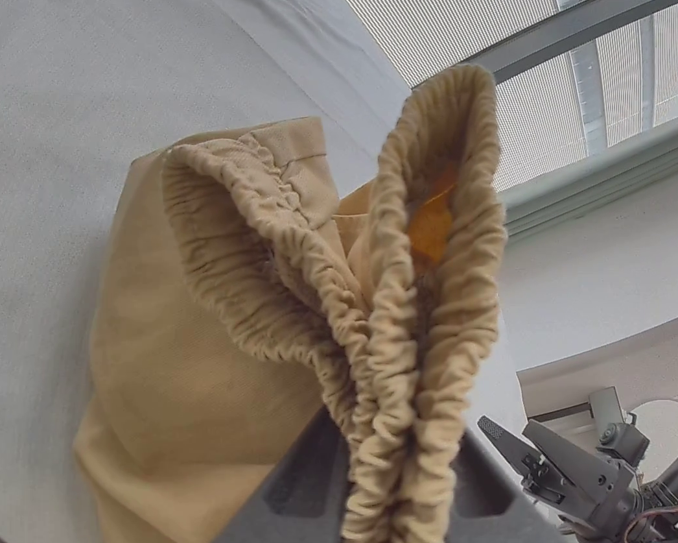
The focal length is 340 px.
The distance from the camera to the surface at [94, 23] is 18.8 centimeters.
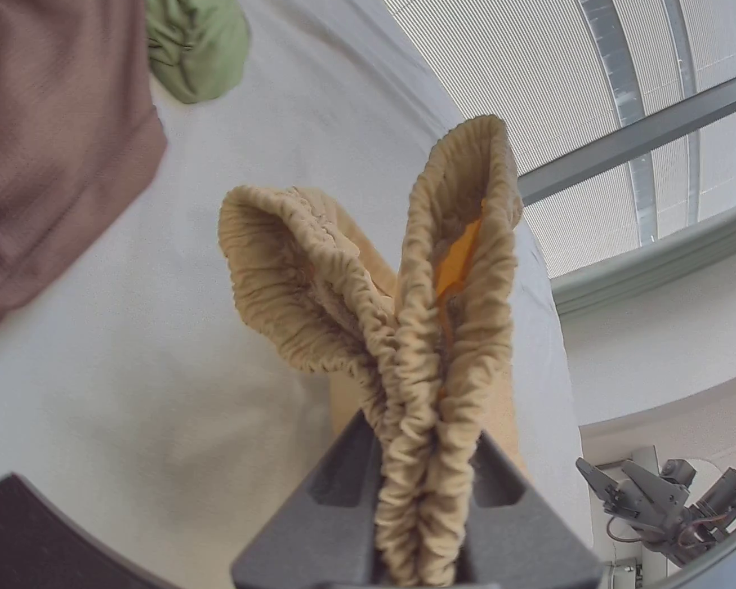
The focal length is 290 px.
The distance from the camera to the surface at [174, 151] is 15.0 centimeters.
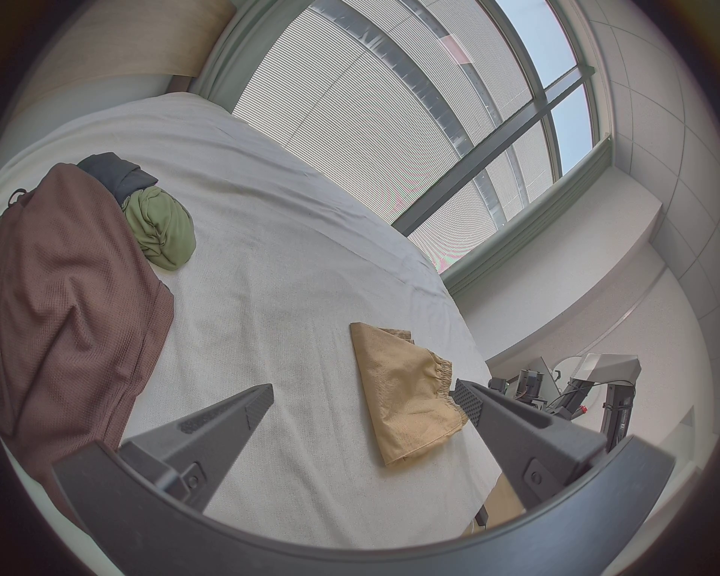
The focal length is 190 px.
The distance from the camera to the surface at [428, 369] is 39.2 centimeters.
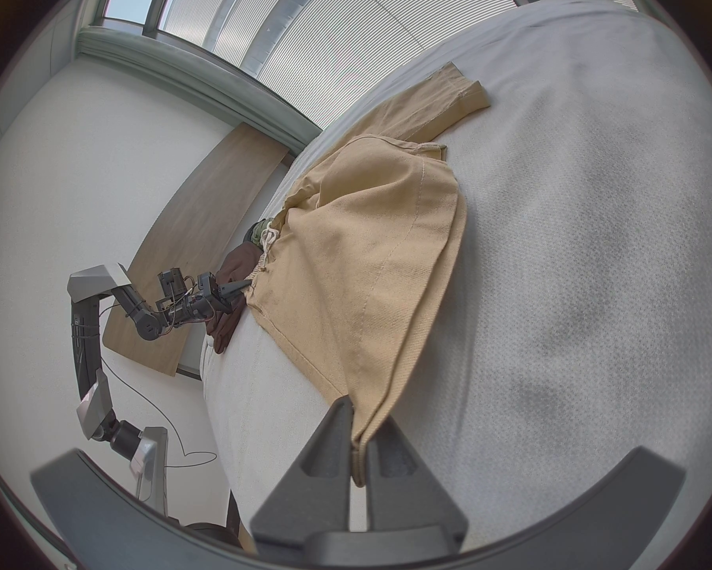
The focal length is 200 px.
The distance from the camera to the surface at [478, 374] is 7.1 centimeters.
